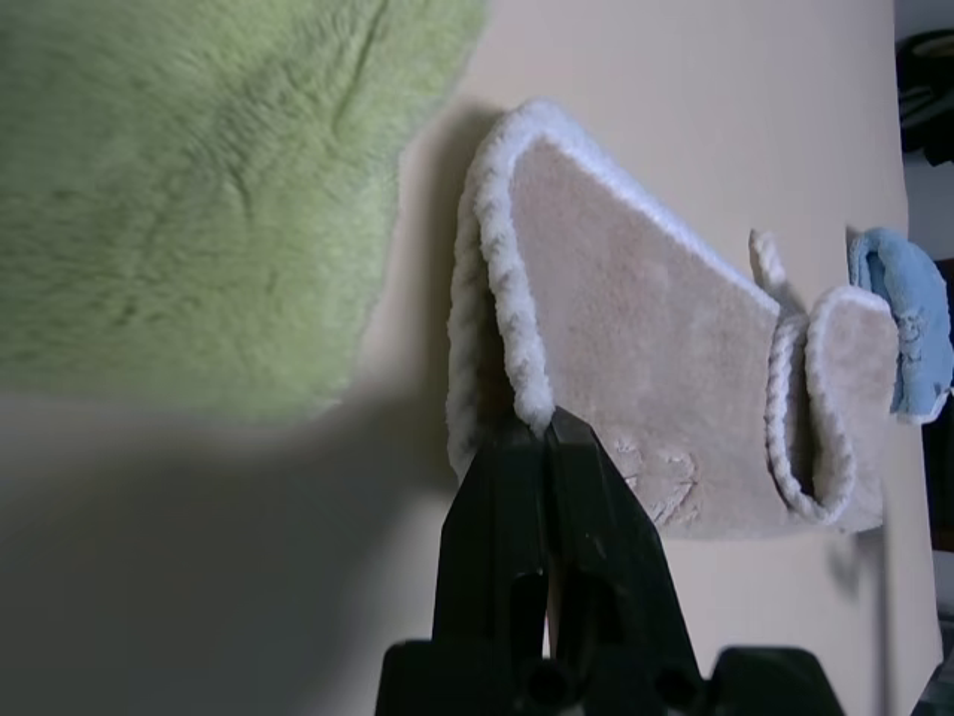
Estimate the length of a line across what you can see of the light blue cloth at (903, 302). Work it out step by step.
Real size ≈ 15.7 cm
Edges: (880, 228), (938, 410)
Size in pixels = √((938 − 880)² + (410 − 228)²) = 191 px
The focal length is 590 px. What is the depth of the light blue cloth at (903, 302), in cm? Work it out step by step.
Distance from the camera = focal length × real size / size in pixels = 590 × 15.7 / 191 = 48.5 cm
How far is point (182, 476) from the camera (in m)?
0.104
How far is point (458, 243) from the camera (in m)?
0.146
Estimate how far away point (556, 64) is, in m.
0.199
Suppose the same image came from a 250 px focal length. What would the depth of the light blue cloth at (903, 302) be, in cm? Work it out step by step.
Distance from the camera = focal length × real size / size in pixels = 250 × 15.7 / 191 = 20.5 cm
